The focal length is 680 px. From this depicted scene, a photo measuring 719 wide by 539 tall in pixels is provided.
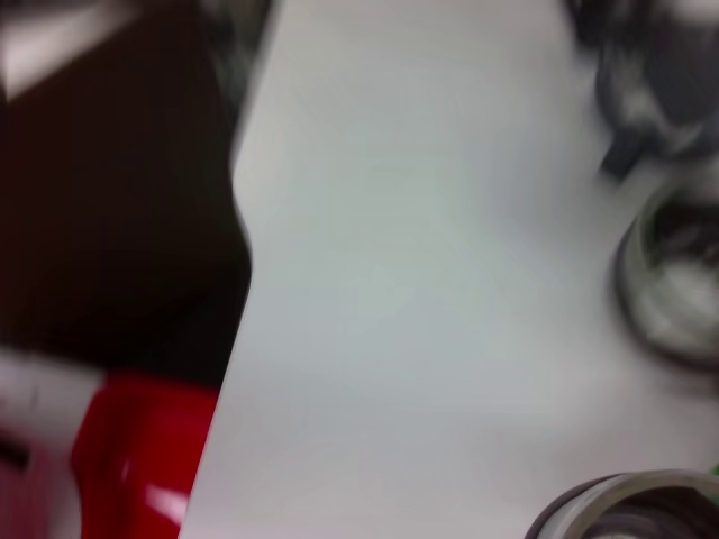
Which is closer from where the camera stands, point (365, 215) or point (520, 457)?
point (520, 457)

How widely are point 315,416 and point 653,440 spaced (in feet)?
0.471

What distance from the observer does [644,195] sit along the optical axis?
1.108ft

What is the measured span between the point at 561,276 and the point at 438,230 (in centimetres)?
6.1

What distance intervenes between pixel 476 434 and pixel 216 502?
11.2 cm

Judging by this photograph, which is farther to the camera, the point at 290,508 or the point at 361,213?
the point at 361,213

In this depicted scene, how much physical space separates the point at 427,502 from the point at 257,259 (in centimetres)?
13.4

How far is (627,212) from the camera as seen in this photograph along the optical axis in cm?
33.3

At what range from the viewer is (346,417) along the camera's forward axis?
0.295m

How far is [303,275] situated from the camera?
1.055 ft

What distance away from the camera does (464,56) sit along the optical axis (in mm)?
369

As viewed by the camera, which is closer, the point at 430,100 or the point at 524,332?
the point at 524,332

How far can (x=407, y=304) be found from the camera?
315mm

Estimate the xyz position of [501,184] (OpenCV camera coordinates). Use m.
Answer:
(0.067, -0.043, 0.339)

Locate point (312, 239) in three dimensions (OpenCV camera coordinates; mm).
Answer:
(-26, -15, 329)

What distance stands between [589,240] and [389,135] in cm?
11.2

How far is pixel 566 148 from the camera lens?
346mm

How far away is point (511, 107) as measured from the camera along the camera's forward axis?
0.356 meters

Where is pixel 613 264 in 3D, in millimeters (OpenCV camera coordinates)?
(117, -3, 323)

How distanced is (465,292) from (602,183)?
92mm

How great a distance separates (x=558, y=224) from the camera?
33.0 centimetres
